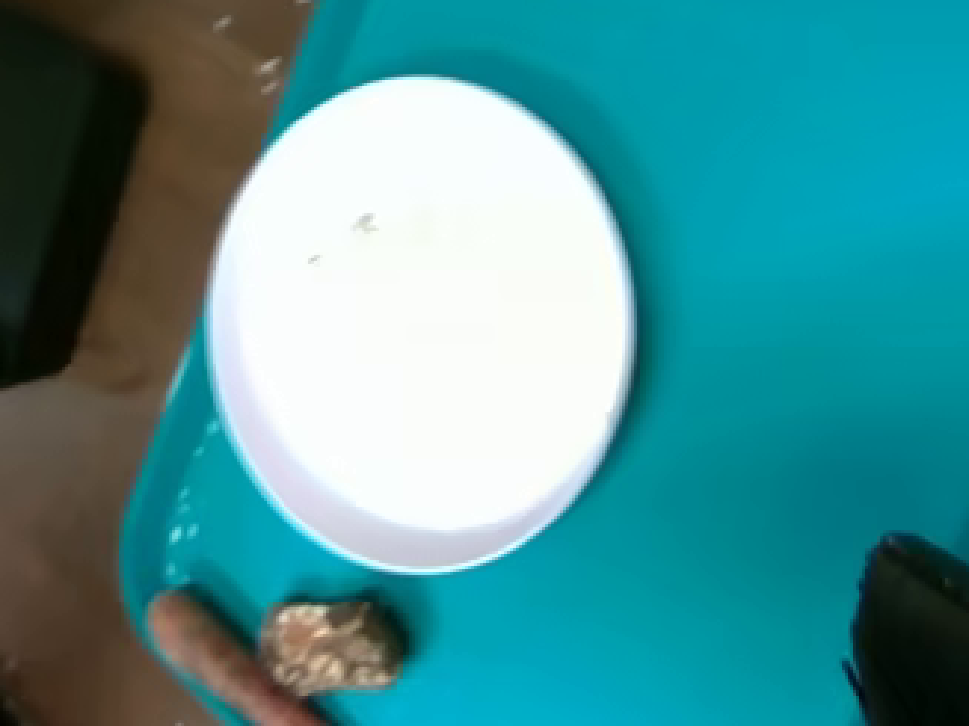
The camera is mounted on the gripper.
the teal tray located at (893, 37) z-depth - 0.302 m
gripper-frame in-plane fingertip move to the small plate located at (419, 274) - 0.008 m right and 0.102 m down
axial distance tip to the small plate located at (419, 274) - 0.266 m
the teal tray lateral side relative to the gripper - right
